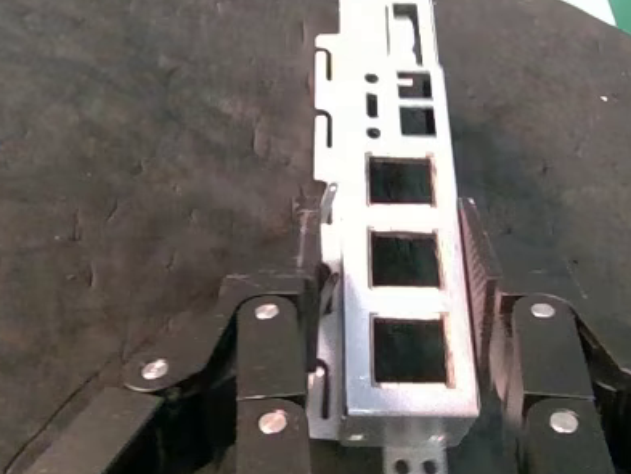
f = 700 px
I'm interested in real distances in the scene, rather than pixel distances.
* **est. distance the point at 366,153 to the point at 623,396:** 82 mm
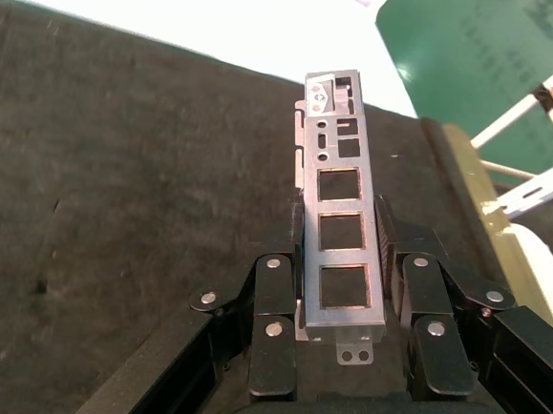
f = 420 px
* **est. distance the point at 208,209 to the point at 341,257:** 96 mm
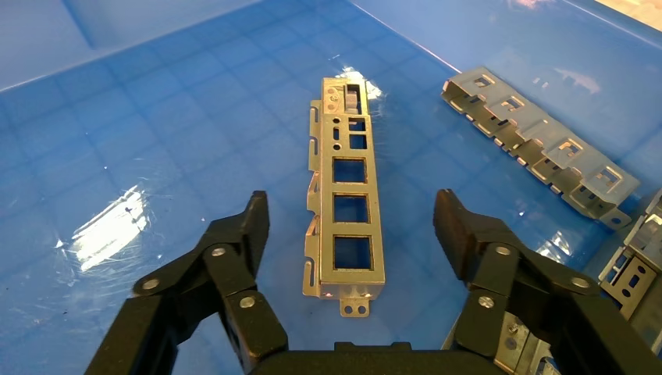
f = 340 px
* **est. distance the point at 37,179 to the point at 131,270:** 83 mm
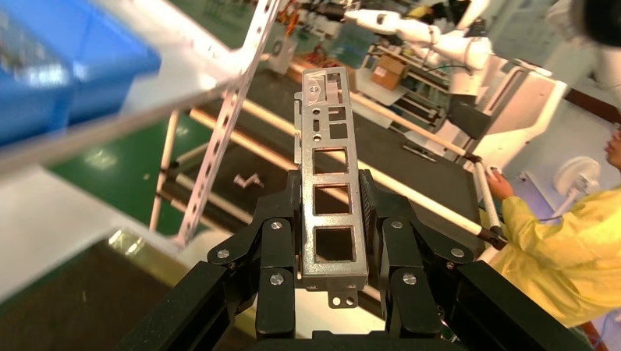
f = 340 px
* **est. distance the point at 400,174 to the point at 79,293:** 948 mm
